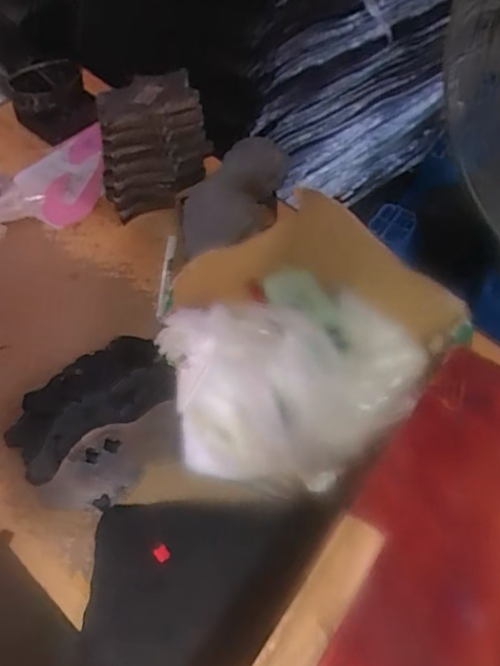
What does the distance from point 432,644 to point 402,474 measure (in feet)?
0.438

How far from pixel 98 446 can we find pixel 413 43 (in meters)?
1.152

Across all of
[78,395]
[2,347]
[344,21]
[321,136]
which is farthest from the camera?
[321,136]

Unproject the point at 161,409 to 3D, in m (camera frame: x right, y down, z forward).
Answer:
(-0.098, 0.085, 0.602)

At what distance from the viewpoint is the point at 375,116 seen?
1.361 metres

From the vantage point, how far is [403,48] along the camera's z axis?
123.5 centimetres

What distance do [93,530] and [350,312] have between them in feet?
1.436

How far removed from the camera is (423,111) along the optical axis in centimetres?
151.1

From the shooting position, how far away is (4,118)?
97.7 centimetres

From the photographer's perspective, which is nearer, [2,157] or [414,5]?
[2,157]

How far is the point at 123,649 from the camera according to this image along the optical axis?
492 millimetres

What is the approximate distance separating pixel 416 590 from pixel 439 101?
4.767 feet

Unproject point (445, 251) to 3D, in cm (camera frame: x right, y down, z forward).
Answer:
(44.1, -18.3, 122.9)

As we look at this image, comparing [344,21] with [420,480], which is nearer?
[420,480]

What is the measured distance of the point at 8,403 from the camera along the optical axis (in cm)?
63.5

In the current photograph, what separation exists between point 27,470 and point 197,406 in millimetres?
197

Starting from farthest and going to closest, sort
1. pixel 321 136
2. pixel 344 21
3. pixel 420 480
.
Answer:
pixel 321 136 → pixel 344 21 → pixel 420 480

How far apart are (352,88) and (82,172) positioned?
0.633m

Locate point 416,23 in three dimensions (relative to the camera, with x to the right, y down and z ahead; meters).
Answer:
(0.355, -0.660, 1.171)

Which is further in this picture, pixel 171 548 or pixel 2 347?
pixel 2 347

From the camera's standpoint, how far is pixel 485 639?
0.392 meters

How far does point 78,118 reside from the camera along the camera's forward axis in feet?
3.016

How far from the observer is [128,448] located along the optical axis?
0.584m
